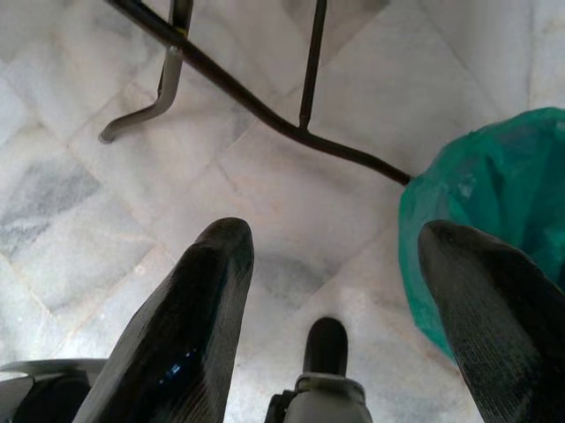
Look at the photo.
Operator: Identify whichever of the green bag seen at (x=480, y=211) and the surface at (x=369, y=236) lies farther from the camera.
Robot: the surface at (x=369, y=236)
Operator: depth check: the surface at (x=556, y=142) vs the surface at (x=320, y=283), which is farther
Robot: the surface at (x=320, y=283)
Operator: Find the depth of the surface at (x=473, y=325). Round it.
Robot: 0.07 m
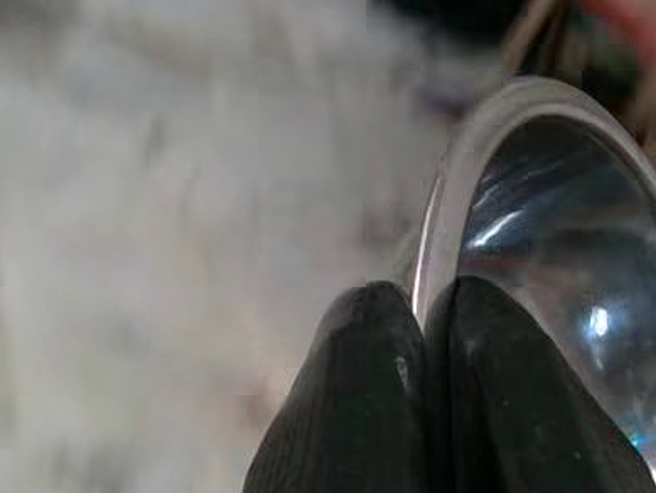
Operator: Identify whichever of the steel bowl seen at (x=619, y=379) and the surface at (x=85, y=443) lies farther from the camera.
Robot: the surface at (x=85, y=443)
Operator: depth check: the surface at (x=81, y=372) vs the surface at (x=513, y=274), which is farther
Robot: the surface at (x=81, y=372)
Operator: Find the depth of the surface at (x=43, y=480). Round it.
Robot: 0.83 m
